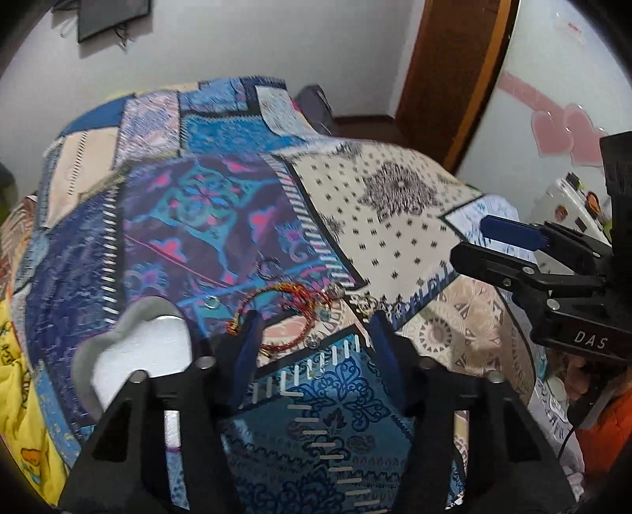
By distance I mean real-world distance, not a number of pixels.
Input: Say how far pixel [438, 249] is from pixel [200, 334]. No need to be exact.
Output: Pixel [200, 334] lies at a distance from pixel [438, 249] of about 208 mm.
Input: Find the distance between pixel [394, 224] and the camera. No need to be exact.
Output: As far as I can tell, pixel [394, 224] is 237 mm from the camera.
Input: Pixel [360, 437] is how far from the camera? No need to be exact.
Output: The image puts pixel [360, 437] at a depth of 117 mm.
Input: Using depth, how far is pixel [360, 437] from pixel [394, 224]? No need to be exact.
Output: Straight-line distance, pixel [360, 437] to pixel [394, 224]: 194 mm.
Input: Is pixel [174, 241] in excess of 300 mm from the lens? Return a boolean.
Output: false
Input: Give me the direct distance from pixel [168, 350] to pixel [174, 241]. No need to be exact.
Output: Pixel [168, 350] and pixel [174, 241] sit about 110 mm from each other.
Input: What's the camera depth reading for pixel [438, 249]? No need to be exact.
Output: Looking through the camera, pixel [438, 249] is about 200 mm away.
